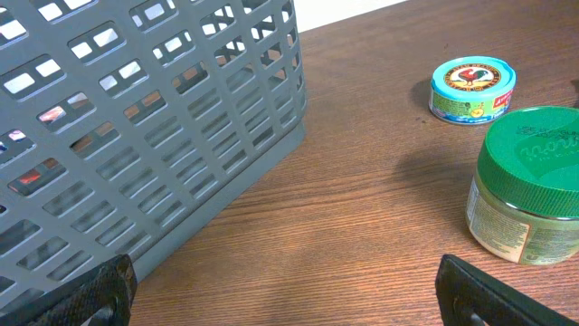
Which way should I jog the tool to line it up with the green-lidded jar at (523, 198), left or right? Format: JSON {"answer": "right"}
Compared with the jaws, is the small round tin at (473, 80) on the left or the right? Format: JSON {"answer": "right"}
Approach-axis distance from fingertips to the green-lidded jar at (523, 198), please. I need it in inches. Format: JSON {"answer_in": 2.5}
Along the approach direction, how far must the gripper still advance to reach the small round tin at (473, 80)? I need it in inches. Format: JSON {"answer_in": 8.9}
